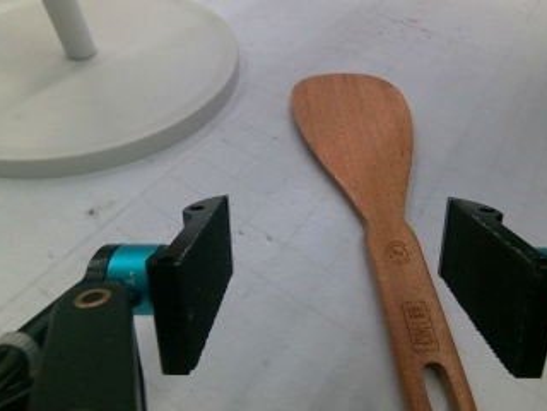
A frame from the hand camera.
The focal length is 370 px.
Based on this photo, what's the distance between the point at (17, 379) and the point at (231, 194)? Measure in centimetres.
The distance is about 14.0 centimetres.

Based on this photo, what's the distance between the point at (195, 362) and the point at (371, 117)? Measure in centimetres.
The distance is about 19.1 centimetres.

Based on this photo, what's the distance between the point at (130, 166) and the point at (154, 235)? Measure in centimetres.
The distance is about 5.0 centimetres.

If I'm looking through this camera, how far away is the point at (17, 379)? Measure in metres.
Around 0.065 metres.

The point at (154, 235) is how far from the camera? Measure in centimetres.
Roughly 18.2 centimetres from the viewpoint.

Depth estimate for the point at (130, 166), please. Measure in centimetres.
Close to 21.0 centimetres.

